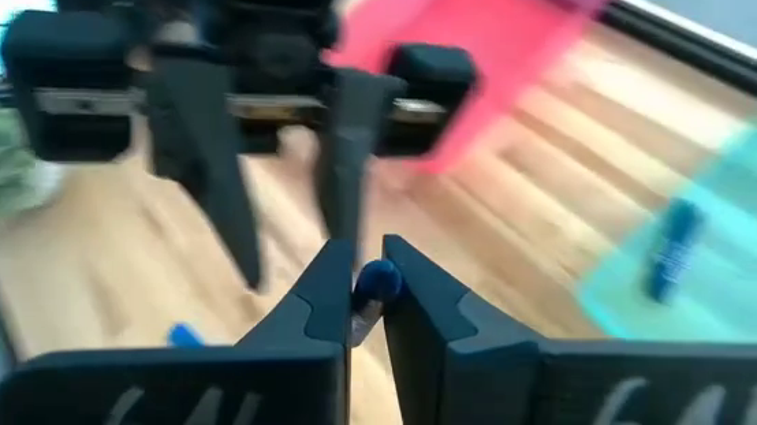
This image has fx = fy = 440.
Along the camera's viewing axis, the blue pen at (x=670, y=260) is 37 cm out.
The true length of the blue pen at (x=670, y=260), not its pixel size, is 9 cm.
